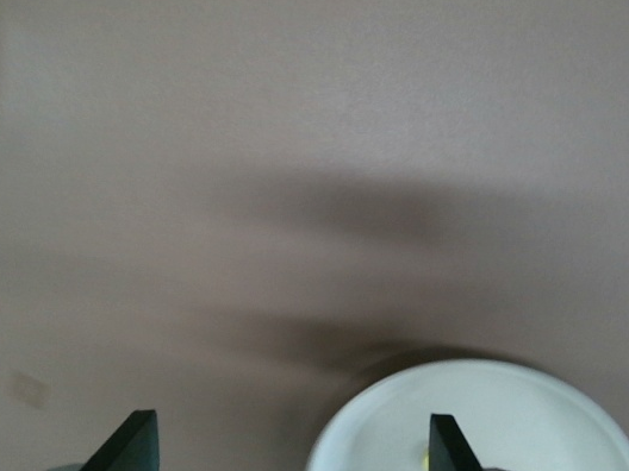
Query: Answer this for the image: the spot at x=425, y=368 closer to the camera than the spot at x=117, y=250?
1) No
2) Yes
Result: 2) Yes
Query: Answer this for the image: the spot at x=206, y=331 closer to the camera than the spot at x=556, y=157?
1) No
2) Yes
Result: 1) No
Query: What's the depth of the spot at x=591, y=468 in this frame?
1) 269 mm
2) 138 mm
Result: 1) 269 mm
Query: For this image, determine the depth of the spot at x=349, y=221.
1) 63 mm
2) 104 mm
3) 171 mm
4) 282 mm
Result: 4) 282 mm
